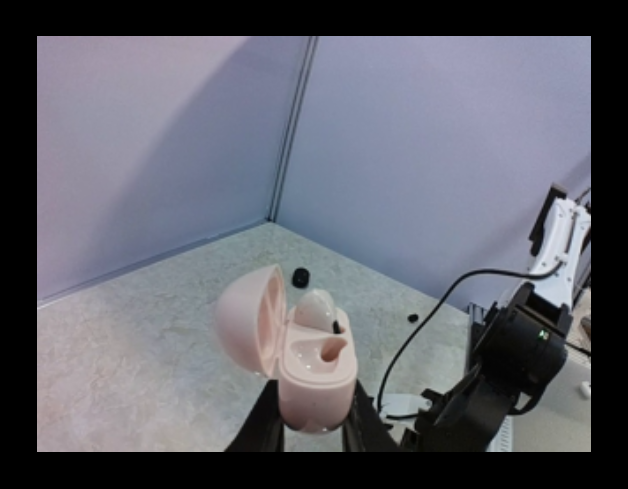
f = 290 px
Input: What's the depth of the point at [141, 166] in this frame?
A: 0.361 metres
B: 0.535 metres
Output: B: 0.535 metres
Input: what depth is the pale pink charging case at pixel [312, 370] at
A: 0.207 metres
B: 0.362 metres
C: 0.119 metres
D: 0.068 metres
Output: D: 0.068 metres
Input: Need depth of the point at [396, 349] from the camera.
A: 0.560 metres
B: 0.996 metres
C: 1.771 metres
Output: A: 0.560 metres
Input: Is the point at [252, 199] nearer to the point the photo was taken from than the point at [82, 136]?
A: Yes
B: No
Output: B: No
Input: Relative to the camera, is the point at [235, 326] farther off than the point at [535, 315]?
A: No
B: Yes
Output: A: No
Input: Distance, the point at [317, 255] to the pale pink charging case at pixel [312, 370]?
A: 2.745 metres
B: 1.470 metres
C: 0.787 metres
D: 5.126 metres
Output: C: 0.787 metres
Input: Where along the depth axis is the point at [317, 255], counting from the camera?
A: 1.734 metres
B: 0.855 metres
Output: B: 0.855 metres
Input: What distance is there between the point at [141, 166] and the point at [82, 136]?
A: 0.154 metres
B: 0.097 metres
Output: A: 0.154 metres
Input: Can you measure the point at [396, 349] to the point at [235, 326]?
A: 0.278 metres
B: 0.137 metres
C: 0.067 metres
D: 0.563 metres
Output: D: 0.563 metres
